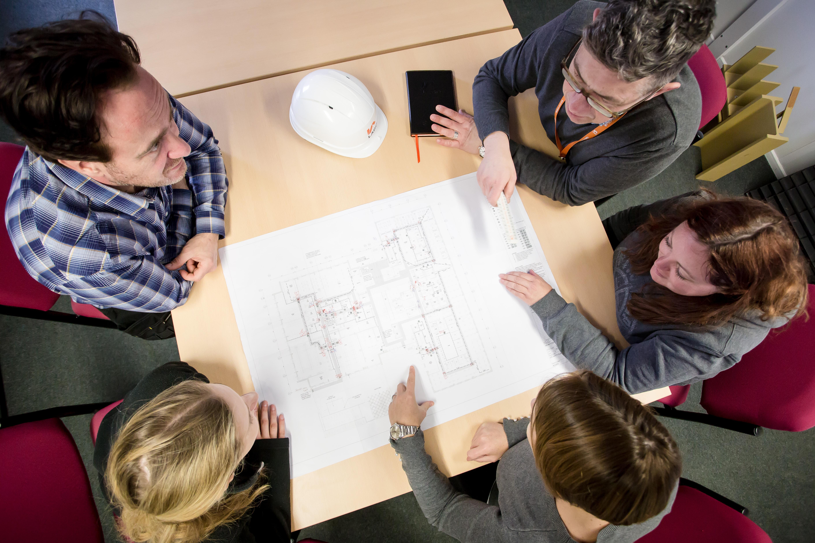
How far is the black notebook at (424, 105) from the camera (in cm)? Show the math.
Edge pixels: (431, 70), (431, 135)
Actual span ≈ 19.6 cm
Apparent span = 135 - 70 = 65 px
Focal length ≈ 370 px
Depth = focal length * actual span / apparent span = 370 * 19.6 / 65 = 111.6 cm
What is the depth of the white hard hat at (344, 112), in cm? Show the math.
Edge pixels: (289, 119), (387, 119)
Actual span ≈ 24.5 cm
Apparent span = 387 - 289 = 98 px
Depth = focal length * actual span / apparent span = 370 * 24.5 / 98 = 92.5 cm
